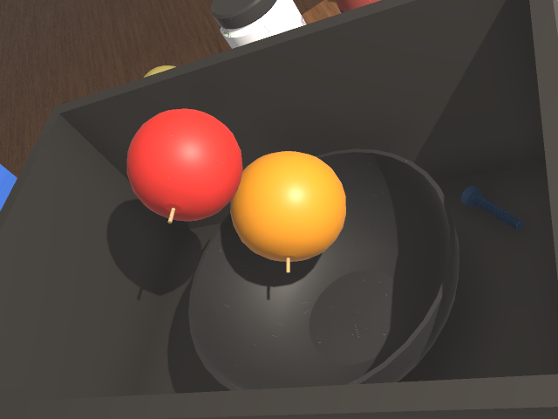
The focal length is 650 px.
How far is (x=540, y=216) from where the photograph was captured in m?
0.45

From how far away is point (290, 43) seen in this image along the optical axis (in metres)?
0.42

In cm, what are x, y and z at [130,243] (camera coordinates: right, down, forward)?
(-12.9, 3.0, 56.7)

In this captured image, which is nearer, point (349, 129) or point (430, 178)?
point (430, 178)

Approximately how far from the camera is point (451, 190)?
19.70 inches

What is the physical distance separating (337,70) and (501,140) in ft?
0.43

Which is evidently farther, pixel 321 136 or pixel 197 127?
pixel 321 136

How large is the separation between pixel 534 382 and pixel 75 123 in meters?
0.42

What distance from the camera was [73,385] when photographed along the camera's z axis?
19.23 inches

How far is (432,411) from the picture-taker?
0.23 meters

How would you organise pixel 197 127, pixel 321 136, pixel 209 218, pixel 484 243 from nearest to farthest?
1. pixel 197 127
2. pixel 484 243
3. pixel 321 136
4. pixel 209 218

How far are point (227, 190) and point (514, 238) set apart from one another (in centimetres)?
20.3

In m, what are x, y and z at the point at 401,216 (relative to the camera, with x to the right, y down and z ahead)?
(0.089, 0.005, 0.470)

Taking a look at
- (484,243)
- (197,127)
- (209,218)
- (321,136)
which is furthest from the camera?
(209,218)

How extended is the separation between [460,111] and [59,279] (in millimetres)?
318

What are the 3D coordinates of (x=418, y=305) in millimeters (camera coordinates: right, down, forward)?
(97, 67, 446)

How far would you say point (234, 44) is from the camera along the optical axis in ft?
1.81

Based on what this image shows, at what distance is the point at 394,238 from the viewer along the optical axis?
0.48 m

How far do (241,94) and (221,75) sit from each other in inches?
0.82

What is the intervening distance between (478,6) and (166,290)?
0.36 m

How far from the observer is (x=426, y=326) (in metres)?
0.35

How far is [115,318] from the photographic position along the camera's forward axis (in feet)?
1.76

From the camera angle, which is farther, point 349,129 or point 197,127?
point 349,129
